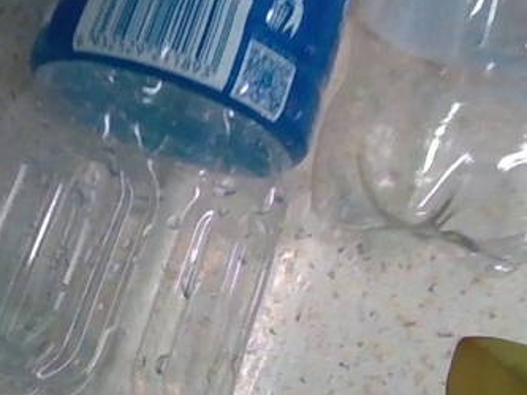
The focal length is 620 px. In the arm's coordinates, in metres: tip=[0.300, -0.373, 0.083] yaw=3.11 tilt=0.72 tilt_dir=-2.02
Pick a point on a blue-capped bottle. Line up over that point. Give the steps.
Blue-capped bottle: at (83, 343)
Spot straight below the gripper: (93, 321)
Error right in the picture ~ -0.003 m
Error up in the picture ~ -0.006 m
Picture right, in the arm's axes = (cos(yaw), sin(yaw)) = (cos(3.11), sin(3.11)) = (-1.000, 0.032)
Picture up, in the arm's axes = (-sin(yaw), cos(yaw)) = (-0.032, -1.000)
Move = error right * picture right + error up * picture up = -0.003 * (-1.000, 0.032) + (-0.006) * (-0.032, -1.000) = (0.003, 0.006) m
Target = tip + move = (0.300, -0.373) + (0.003, 0.006) = (0.303, -0.367) m
Length of the move = sqrt(0.003**2 + 0.006**2) = 0.007 m
Lined up already (within 0.02 m)? 0.007 < 0.02, so yes
